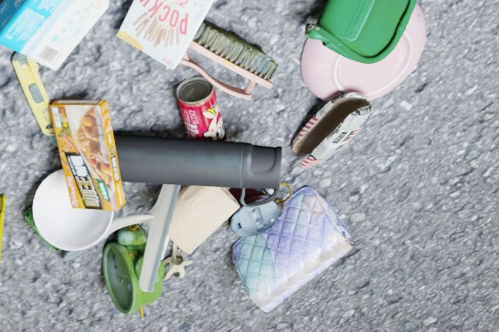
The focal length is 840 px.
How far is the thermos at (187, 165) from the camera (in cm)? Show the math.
Edges: (117, 156), (281, 169)
Actual size across the line of sight ≈ 22.8 cm
Apparent size = √((281 - 117)² + (169 - 156)²) = 165 px
Distance = focal length × actual size / apparent size = 840 × 22.8 / 165 = 116.1 cm
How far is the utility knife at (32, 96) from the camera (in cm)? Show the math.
Edges: (17, 52), (53, 141)
Actual size across the line of sight ≈ 12.6 cm
Apparent size = √((53 - 17)² + (141 - 52)²) = 96 px
Distance = focal length × actual size / apparent size = 840 × 12.6 / 96 = 110.2 cm
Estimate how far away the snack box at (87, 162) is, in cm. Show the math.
Edges: (77, 99), (99, 209)
Actual size across the line of sight ≈ 15.1 cm
Apparent size = √((99 - 77)² + (209 - 99)²) = 112 px
Distance = focal length × actual size / apparent size = 840 × 15.1 / 112 = 113.2 cm
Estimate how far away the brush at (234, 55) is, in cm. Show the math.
Edges: (190, 42), (272, 86)
Actual size across the line of sight ≈ 12.3 cm
Apparent size = √((272 - 190)² + (86 - 42)²) = 93 px
Distance = focal length × actual size / apparent size = 840 × 12.3 / 93 = 111.1 cm
